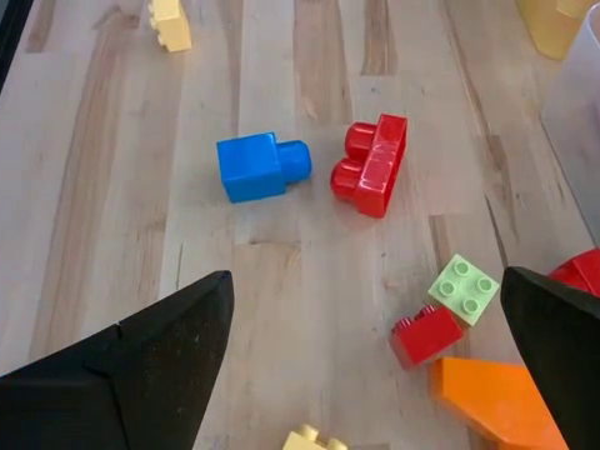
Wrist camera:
**Question:** If a robot sorting these two by position mixed up its rule and ordered them right-to-left instead of left-to-right, which comes first, the red block at column 364, row 173 or the green block at column 464, row 288?
**Answer:** the green block

**Question:** If the red block at column 364, row 173 were shoved sideways into the green block at column 464, row 288, which side of the red block at column 364, row 173 would take the hit, left or right, as the camera sees it?
**Answer:** right

